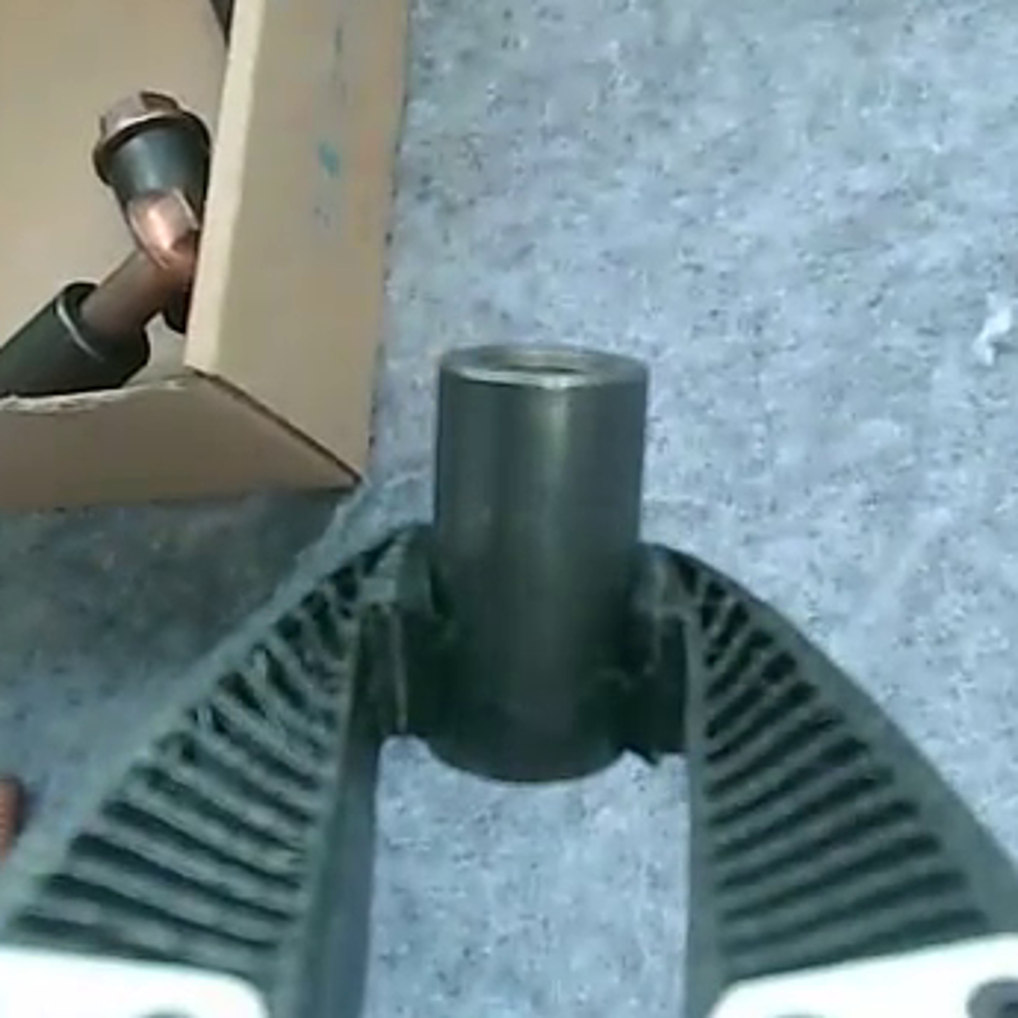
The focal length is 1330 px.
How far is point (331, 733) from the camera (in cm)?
9.7
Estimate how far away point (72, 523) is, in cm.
22.8
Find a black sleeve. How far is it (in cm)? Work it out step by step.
Position in the image: (538, 452)
Edges: (429, 558), (632, 568)
Span in the image = √((632 − 429)² + (568 − 558)²) = 203 px
Physical span ≈ 1.8 cm
Distance = focal length × physical span ÷ span in the image = 1330 × 1.8 ÷ 203 = 11.8 cm
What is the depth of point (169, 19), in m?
0.27
